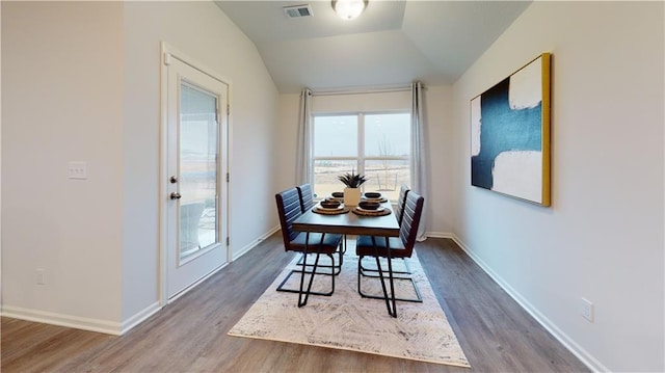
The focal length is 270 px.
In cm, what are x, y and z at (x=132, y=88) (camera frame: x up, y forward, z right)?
(68, 190, -140)

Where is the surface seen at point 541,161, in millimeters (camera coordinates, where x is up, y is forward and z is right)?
(177, 1936, 1486)

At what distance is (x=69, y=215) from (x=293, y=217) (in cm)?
164

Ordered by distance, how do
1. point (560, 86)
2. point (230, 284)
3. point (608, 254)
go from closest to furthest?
1. point (608, 254)
2. point (560, 86)
3. point (230, 284)

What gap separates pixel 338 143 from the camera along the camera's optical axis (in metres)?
4.77

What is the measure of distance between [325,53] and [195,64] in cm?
196

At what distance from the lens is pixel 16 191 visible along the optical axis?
203 centimetres

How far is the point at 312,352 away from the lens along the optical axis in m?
1.68

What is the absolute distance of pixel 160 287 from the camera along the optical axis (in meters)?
2.19

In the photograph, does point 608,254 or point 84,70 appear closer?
point 608,254

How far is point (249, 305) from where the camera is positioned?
7.32 ft

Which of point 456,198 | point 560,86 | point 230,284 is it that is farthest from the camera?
point 456,198

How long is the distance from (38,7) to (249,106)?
1.98 metres

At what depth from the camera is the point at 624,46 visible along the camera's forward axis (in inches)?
53.0

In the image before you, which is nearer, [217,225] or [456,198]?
[217,225]

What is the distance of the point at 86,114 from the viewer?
188 centimetres

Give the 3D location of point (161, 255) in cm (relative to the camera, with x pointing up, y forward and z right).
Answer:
(-55, 220, -138)

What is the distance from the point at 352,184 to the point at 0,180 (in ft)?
9.40

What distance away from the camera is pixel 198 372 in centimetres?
151

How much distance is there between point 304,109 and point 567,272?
12.8 ft

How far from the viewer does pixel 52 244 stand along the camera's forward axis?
77.8 inches

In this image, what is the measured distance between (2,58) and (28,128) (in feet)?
1.85

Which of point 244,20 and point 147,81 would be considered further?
point 244,20
